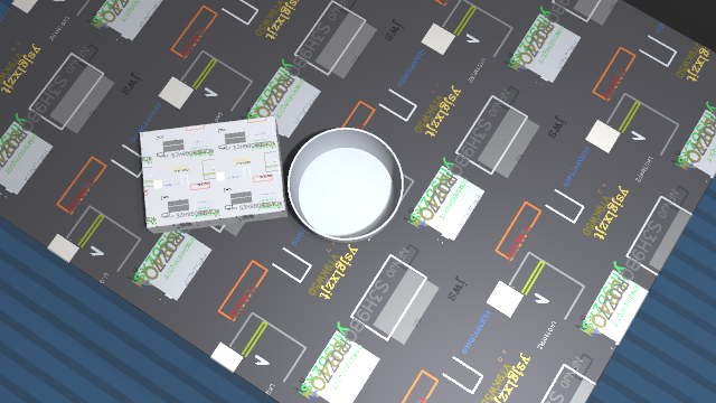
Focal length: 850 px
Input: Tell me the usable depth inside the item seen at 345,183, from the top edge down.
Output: 61 mm.
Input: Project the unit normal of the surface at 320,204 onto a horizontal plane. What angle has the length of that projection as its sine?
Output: 0°.
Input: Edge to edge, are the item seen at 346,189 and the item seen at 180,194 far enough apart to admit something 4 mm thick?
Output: Yes.
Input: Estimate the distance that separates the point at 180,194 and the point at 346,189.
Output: 232 mm.
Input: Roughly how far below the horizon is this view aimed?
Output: 77°.
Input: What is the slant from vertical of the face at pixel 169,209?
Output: 90°.
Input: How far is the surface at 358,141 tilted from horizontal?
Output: 81°.
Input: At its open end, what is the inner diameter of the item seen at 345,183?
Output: 153 mm.
